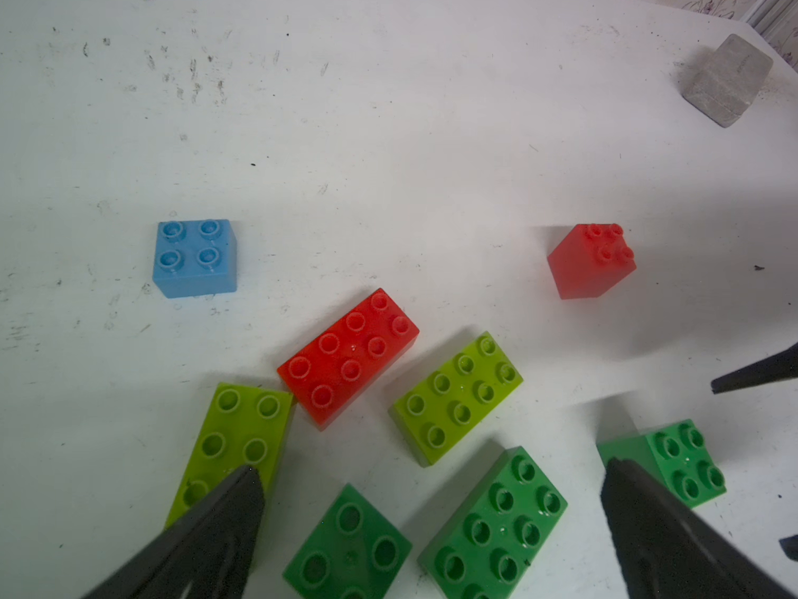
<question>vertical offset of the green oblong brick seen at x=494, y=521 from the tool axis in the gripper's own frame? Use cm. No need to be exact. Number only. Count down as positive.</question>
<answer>7</answer>
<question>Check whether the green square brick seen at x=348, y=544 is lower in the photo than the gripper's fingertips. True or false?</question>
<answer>True.</answer>
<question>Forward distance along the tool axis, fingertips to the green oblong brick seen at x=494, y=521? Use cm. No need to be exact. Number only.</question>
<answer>3</answer>
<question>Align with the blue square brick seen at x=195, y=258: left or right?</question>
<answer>left</answer>
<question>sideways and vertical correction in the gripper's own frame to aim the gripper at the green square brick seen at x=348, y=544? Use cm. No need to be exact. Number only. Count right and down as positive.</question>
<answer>-3, 4</answer>
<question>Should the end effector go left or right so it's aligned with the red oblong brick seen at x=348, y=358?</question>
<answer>left</answer>
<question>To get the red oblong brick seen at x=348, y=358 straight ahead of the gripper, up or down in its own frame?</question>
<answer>down</answer>
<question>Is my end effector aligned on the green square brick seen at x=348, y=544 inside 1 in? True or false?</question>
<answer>False.</answer>
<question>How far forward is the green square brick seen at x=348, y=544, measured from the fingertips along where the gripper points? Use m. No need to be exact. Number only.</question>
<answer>0.01</answer>
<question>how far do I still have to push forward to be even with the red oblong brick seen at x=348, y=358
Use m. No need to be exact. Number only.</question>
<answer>0.07</answer>
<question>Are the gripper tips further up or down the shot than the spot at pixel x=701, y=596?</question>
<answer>Up.</answer>
